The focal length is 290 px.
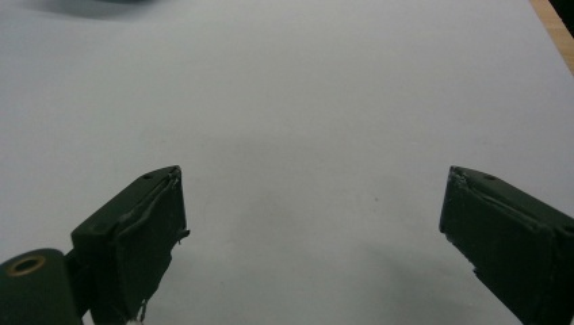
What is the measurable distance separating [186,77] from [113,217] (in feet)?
0.491

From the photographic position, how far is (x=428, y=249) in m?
0.126

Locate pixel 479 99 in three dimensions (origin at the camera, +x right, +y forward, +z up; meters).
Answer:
(0.118, 0.178, 0.039)

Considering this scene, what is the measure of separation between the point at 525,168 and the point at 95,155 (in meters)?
0.225

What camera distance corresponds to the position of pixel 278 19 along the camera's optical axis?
0.784 ft

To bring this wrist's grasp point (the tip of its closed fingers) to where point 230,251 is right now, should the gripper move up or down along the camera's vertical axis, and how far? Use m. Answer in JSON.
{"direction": "down", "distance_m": 0.030}

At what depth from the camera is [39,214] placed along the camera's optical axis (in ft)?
0.446

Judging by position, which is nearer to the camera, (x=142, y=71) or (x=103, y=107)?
(x=103, y=107)

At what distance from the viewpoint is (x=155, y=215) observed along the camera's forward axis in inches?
2.94

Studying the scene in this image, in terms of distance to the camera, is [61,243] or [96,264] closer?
[96,264]

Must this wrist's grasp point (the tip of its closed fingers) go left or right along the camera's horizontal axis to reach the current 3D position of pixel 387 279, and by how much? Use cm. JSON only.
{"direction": "right", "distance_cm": 3.3}

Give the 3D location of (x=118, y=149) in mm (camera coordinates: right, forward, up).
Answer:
(-91, 160, 7)

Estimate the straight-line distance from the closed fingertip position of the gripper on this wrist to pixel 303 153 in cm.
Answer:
4.7

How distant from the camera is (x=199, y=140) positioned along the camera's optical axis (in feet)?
0.535

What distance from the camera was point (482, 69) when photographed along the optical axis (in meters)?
0.194

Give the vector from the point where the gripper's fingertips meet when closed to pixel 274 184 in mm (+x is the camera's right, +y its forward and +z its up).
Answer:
(-15, 34, -2)

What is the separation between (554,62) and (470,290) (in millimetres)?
177

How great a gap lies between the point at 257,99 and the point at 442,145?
0.109m

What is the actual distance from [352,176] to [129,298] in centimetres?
11.1

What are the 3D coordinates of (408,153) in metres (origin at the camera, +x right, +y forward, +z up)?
(0.065, 0.156, 0.005)

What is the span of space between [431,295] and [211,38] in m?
0.216

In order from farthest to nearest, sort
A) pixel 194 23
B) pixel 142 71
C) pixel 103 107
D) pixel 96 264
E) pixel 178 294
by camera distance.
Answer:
pixel 194 23 > pixel 142 71 > pixel 103 107 > pixel 178 294 > pixel 96 264

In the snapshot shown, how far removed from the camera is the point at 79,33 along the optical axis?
0.761 ft

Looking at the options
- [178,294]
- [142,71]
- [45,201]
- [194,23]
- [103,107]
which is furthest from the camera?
[194,23]

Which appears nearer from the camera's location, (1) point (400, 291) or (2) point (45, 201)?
(1) point (400, 291)

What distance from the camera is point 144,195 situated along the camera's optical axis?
0.074 m

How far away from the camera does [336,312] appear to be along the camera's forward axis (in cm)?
11.3
